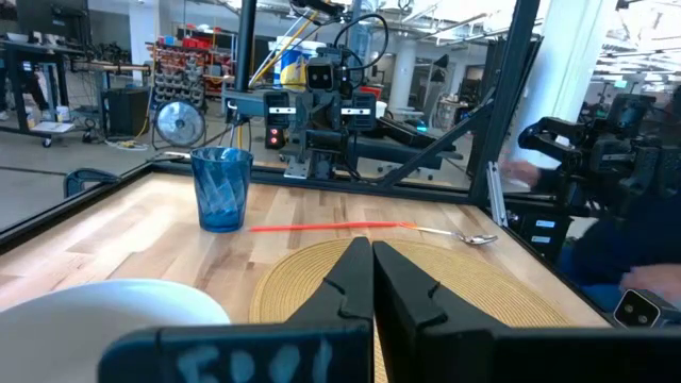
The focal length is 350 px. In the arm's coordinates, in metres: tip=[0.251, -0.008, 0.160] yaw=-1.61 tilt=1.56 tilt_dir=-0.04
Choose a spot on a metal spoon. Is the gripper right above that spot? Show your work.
Metal spoon: at (474, 239)
Going straight down, the gripper lands: below the picture
Offset right in the picture ~ 0.185 m
Offset up in the picture ~ 0.322 m
Picture right, in the arm's axes = (cos(yaw), sin(yaw)) = (cos(-1.61), sin(-1.61)) = (-0.039, -0.999)
Picture up, in the arm's axes = (-sin(yaw), cos(yaw)) = (0.999, -0.039)
Move = offset right * picture right + offset up * picture up = 0.185 * (-0.039, -0.999) + 0.322 * (0.999, -0.039) = (0.314, -0.197) m
Target = tip + move = (0.251, -0.008) + (0.314, -0.197) = (0.565, -0.205) m
Length of the move = sqrt(0.314**2 + (-0.197)**2) = 0.371 m
Lined up (within 0.02 m)? 0.371 >= 0.02, so no
